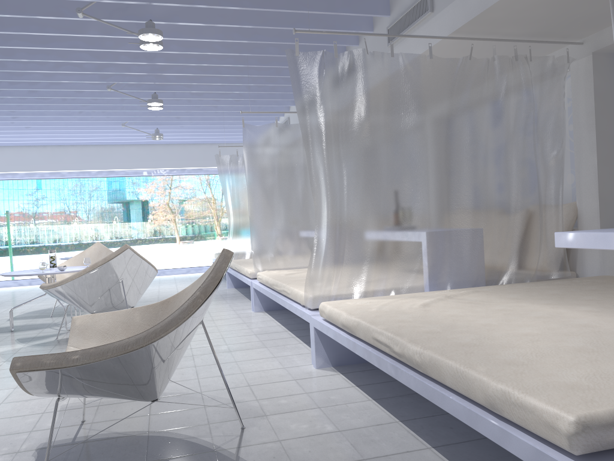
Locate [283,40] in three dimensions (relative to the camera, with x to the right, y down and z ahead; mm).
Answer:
(-210, -1683, 4716)

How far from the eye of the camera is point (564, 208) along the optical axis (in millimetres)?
3822

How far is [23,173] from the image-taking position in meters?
9.40

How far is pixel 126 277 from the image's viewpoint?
4.27 m

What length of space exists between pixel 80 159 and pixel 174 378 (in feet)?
24.8

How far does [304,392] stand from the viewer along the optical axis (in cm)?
267

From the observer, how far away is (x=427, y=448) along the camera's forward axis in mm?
1948

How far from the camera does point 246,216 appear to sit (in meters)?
7.48

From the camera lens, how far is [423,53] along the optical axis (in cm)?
376

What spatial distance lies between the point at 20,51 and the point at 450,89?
3.84 meters

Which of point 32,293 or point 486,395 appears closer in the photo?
point 486,395

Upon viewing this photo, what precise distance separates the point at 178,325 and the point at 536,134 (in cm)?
284

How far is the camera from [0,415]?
2558mm

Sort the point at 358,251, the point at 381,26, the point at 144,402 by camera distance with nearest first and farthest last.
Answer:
the point at 144,402 < the point at 358,251 < the point at 381,26

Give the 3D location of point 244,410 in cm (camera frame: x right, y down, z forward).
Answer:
(-29, 83, 245)

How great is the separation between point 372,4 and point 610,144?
2.03m

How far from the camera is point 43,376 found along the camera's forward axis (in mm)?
1705

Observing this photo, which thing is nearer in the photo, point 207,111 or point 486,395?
point 486,395

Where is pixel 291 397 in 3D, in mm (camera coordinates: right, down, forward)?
(-75, 815, 2595)

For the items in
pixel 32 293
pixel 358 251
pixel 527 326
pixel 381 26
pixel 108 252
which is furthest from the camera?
pixel 32 293

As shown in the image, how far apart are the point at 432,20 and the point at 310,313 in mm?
2124

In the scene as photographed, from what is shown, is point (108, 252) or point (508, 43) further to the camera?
point (108, 252)

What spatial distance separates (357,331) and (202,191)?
32.3ft
